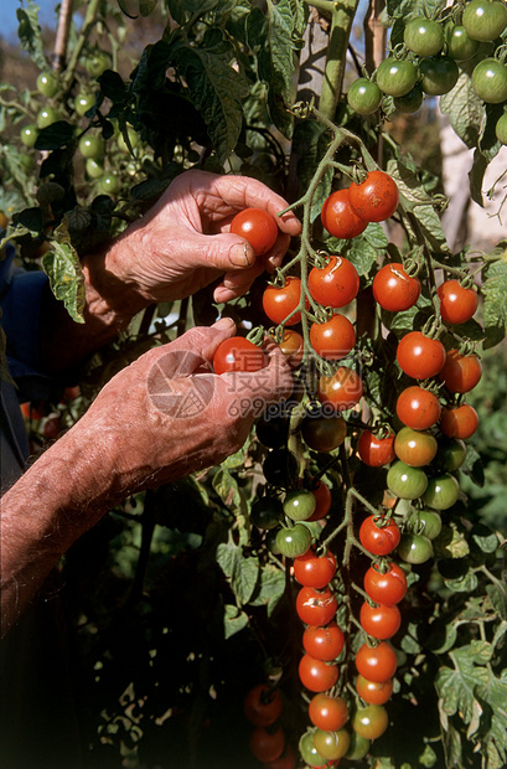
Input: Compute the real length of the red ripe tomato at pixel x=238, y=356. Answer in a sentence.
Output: Lengthwise, the red ripe tomato at pixel x=238, y=356 comes in at around 0.03 m.
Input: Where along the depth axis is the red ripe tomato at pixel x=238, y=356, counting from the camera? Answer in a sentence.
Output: Along the camera's viewing axis, the red ripe tomato at pixel x=238, y=356 is 0.53 m out.
